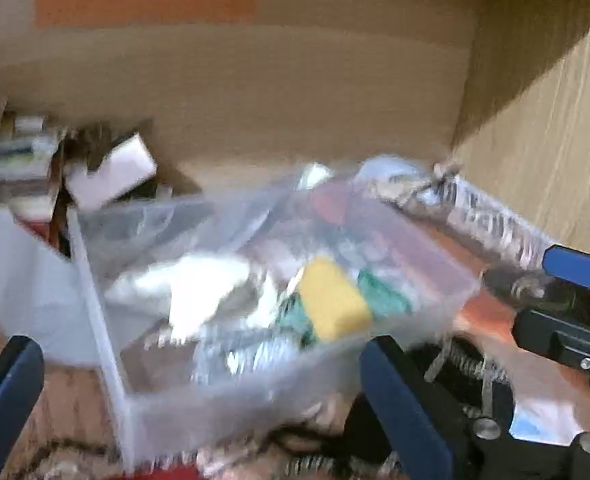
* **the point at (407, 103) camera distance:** 50.7 centimetres
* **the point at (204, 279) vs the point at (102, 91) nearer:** the point at (204, 279)
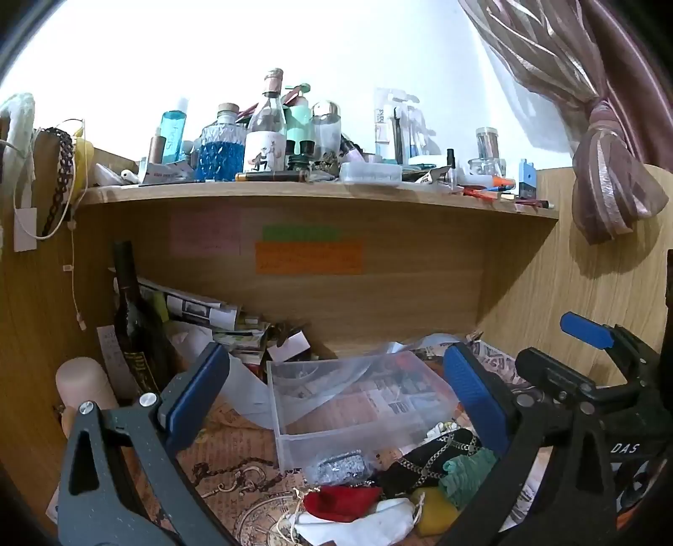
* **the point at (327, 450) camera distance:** 25.3 centimetres
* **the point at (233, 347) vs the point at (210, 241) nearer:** the point at (233, 347)
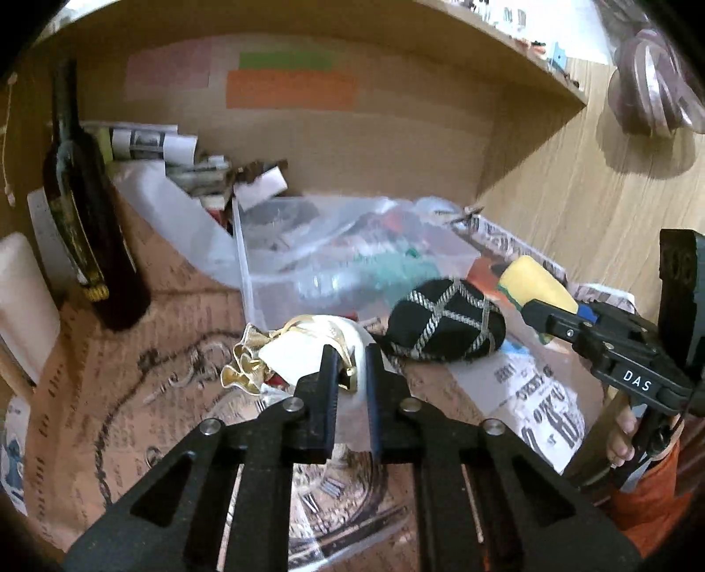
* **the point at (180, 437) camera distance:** 14.1 centimetres
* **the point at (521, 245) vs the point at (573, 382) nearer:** the point at (573, 382)
